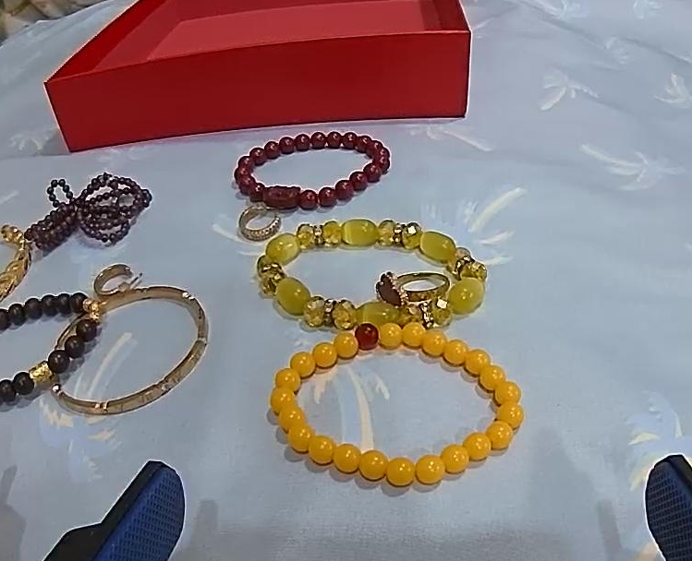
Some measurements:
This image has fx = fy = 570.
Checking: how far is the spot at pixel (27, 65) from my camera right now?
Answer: 461 millimetres
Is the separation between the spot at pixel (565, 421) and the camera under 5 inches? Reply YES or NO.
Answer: NO
